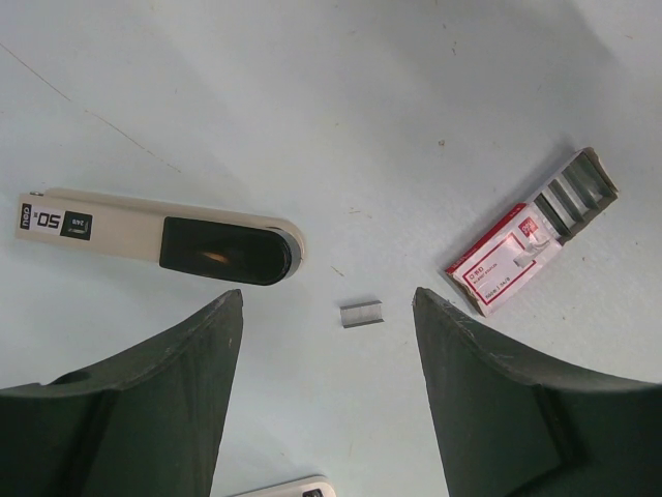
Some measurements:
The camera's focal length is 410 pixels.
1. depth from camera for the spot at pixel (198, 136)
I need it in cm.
24.1 centimeters
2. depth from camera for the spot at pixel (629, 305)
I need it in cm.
28.3 centimeters
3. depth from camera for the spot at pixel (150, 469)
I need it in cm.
7.5 centimeters
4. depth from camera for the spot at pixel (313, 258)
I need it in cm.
25.6 centimeters
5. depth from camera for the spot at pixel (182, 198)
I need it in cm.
24.4 centimeters
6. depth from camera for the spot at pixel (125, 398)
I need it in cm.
6.7 centimeters
